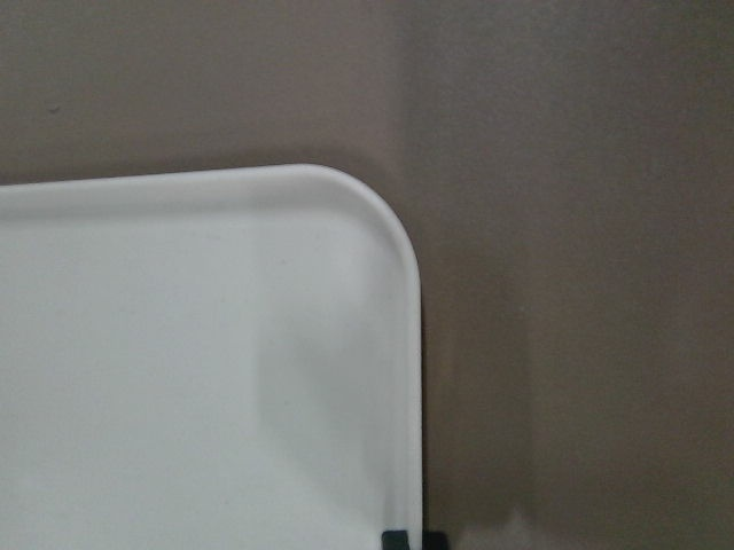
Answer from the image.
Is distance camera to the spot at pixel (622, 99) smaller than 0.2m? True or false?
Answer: true
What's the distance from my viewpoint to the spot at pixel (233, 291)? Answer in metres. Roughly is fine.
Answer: ~0.17m
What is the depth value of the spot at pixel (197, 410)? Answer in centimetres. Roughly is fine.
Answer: ~17cm
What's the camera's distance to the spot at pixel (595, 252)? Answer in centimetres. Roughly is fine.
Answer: ~14cm
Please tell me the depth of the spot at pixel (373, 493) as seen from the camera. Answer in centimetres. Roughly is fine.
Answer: ~16cm
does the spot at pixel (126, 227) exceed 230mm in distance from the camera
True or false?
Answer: false
